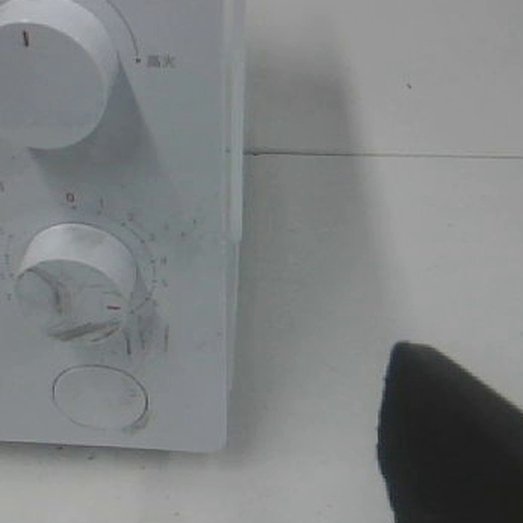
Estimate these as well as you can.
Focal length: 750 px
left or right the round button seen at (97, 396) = left
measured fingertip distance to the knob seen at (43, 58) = 9.7 cm
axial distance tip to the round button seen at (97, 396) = 13.6 cm
